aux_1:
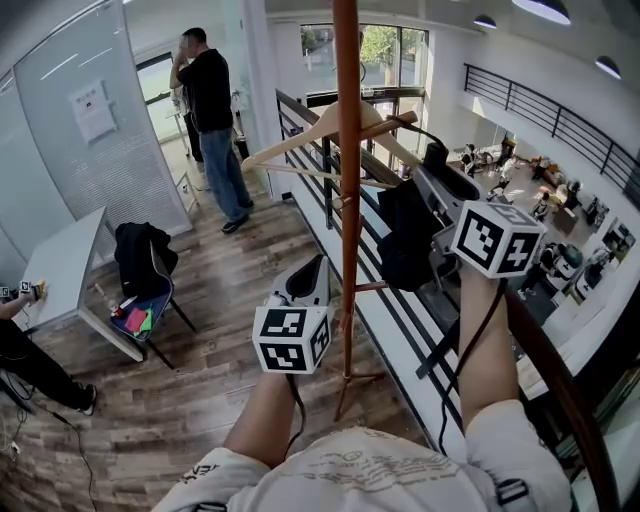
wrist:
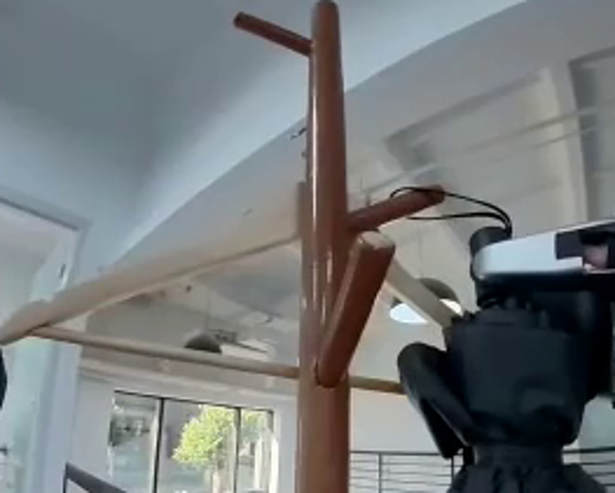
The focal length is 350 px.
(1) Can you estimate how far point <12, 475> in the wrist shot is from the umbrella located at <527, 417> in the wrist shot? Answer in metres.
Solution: I get 2.55 m.
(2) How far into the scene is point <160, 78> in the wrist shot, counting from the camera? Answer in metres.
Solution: It's 2.44 m away.
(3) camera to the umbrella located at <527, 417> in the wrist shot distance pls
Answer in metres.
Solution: It's 0.17 m away.
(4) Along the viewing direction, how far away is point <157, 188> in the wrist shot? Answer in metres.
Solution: Roughly 1.87 m.
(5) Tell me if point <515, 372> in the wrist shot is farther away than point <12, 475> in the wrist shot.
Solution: Nope
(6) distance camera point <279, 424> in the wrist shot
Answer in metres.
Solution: Estimated at 6.06 m.
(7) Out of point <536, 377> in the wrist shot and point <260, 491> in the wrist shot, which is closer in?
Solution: Point <536, 377> in the wrist shot is closer to the camera.
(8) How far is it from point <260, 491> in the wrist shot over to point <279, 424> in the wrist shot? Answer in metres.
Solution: The distance is about 1.37 m.
